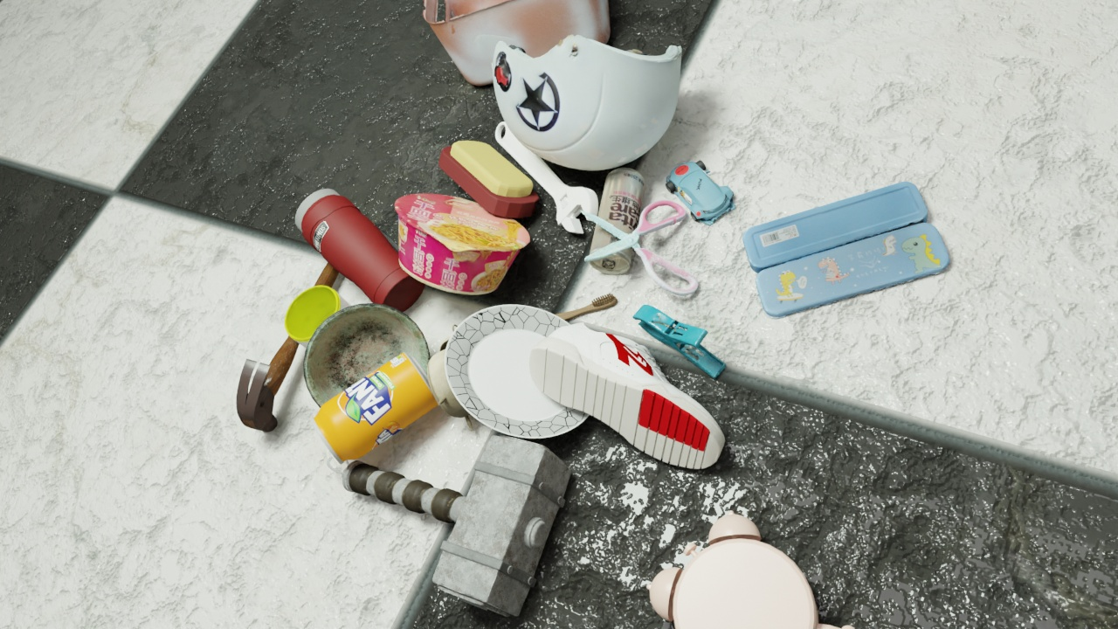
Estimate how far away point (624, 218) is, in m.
1.011
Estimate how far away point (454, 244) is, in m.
1.008
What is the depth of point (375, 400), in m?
0.941
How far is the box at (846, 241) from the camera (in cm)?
92.7
